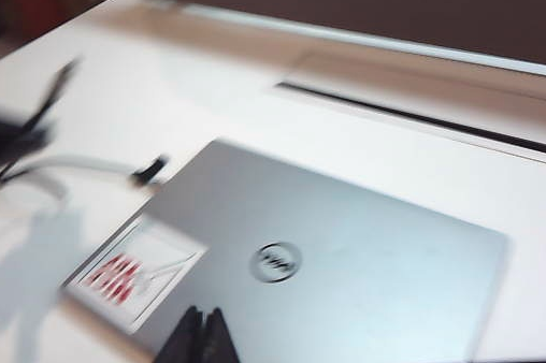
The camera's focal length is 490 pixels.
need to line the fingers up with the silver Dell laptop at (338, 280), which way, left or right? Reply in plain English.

right

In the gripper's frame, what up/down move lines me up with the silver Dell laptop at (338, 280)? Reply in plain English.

Shift 9 inches down.

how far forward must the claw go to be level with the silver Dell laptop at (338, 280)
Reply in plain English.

Looks like 9 inches.

